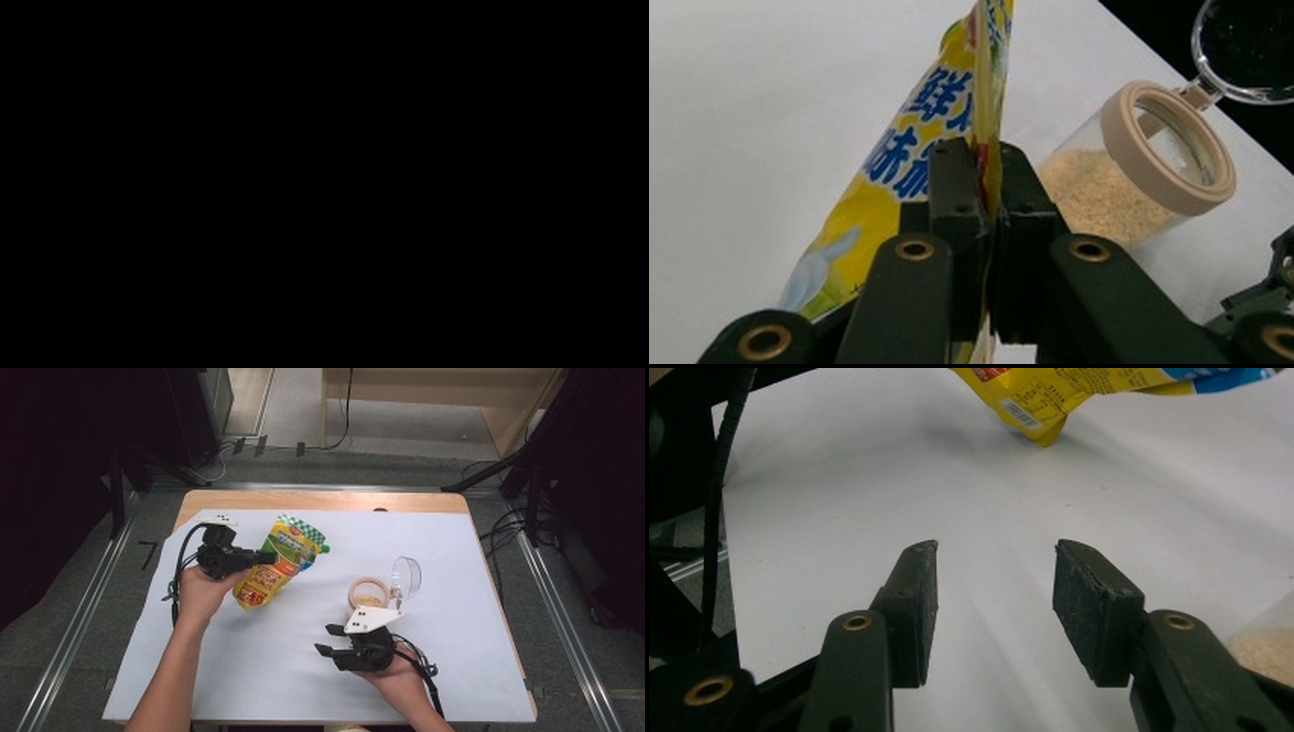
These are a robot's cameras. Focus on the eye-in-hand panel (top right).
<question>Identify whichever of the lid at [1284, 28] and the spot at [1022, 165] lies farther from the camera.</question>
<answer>the lid at [1284, 28]</answer>
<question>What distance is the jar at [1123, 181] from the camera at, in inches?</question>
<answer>9.8 in or so.</answer>
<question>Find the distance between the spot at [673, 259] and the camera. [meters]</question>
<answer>Roughly 0.186 m.</answer>
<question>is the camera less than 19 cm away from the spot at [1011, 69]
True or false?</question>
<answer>False</answer>
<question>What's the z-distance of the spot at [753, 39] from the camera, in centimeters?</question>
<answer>Depth: 26.8 cm.</answer>
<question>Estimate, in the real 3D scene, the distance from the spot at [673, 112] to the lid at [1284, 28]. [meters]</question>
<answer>It comes to 0.329 m.</answer>
